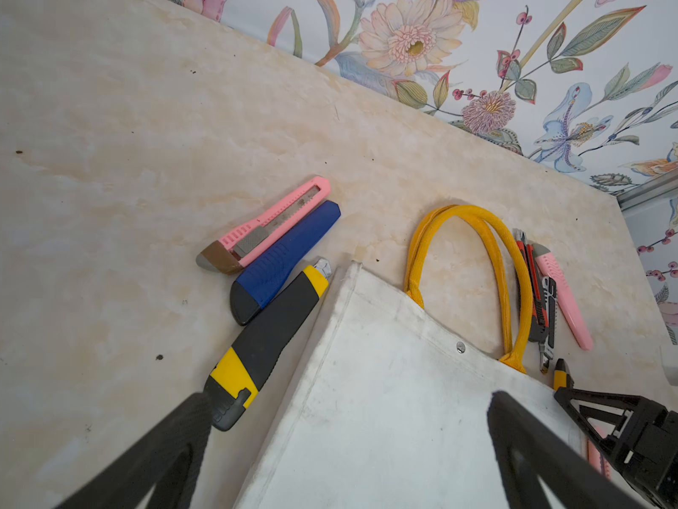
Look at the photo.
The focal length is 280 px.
What distance separates the spot at pixel (x=39, y=18) from the camera?
A: 16.8cm
B: 28.4cm
C: 48.0cm
D: 81.2cm

B

Compute the depth of the spot at pixel (x=33, y=109) in camera coordinates.
A: 18.0cm
B: 25.6cm
C: 9.0cm
D: 12.7cm

B

Quick one: depth of the spot at pixel (x=485, y=286)?
A: 10.2cm
B: 37.9cm
C: 19.6cm

B

Which is closest to the camera between the spot at pixel (x=168, y=142) and the spot at pixel (x=185, y=404)?
A: the spot at pixel (x=168, y=142)
B: the spot at pixel (x=185, y=404)

B

What's the 3D distance the spot at pixel (x=33, y=109) to the spot at pixel (x=485, y=286)?
A: 88.9cm
B: 156.6cm
C: 50.4cm
D: 276.1cm

C

From this vantage point, how far off is the spot at pixel (x=437, y=392)?
A: 53.3cm
B: 179.8cm
C: 29.0cm
D: 97.9cm

C

If I drew a straight line from the spot at pixel (x=156, y=180) to the spot at pixel (x=185, y=404), how long would it be?
A: 24.6cm
B: 71.0cm
C: 14.5cm
D: 41.8cm

A

